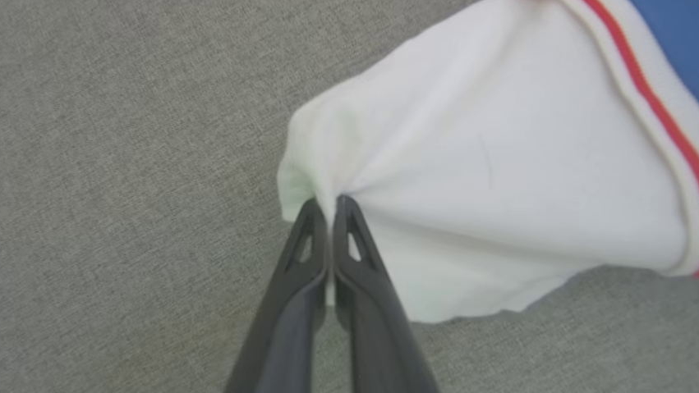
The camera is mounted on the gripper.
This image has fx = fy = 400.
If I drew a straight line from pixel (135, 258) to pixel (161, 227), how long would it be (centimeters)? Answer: 1.5 cm
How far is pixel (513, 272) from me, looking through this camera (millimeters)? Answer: 127 mm
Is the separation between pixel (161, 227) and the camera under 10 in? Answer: yes
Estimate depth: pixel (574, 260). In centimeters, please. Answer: 12.7 cm
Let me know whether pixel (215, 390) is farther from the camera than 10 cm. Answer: yes
